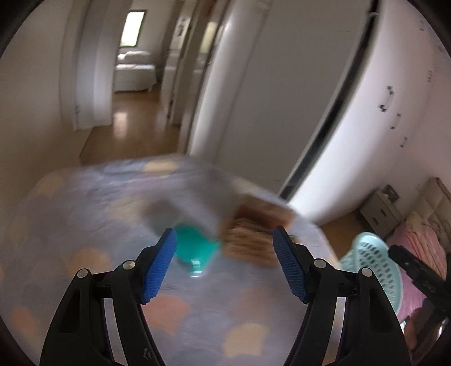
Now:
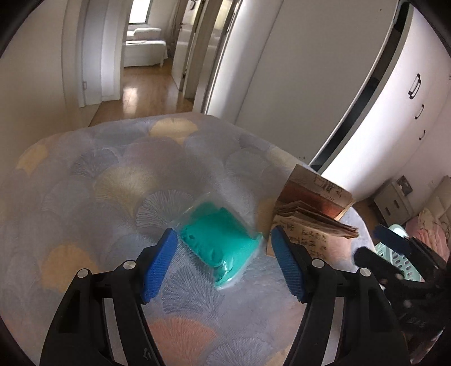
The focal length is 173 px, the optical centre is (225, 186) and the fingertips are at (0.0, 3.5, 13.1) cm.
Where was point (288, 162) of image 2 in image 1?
[245, 190]
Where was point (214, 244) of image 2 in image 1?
[192, 253]
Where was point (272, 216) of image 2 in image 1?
[227, 230]
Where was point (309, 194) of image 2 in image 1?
[254, 214]
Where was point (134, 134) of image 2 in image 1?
[131, 172]
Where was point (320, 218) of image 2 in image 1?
[265, 231]
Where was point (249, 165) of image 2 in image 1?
[216, 194]
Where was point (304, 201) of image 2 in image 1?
[250, 219]
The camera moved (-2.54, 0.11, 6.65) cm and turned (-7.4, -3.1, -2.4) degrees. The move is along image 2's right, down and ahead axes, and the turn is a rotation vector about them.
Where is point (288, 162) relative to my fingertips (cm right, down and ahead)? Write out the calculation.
In image 1: (245, 190)
Lens distortion: too large to triangulate
Estimated depth ≈ 21.1 cm
Right of the camera ≈ 8.2 cm
Down from the camera ≈ -3.0 cm
Offset = (right, down, depth) - fingertips = (8.2, -3.0, 21.1) - (0.0, 3.5, 13.1) = (8.2, -6.5, 8.0) cm
Between the fingers? no
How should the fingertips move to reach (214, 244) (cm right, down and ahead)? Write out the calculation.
In image 1: (192, 253)
Lens distortion: too large to triangulate
Estimated depth ≈ 11.5 cm
Right of the camera ≈ -0.8 cm
Down from the camera ≈ 4.0 cm
Offset = (right, down, depth) - fingertips = (-0.8, 4.0, 11.5) - (0.0, 3.5, 13.1) = (-0.8, 0.5, -1.6) cm
Between the fingers? yes
